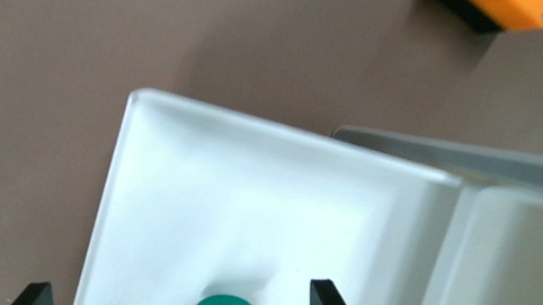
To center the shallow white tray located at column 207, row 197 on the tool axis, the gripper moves 1.1 cm to the right and 0.4 cm up.
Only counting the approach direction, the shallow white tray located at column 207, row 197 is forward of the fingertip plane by 11.2 cm.
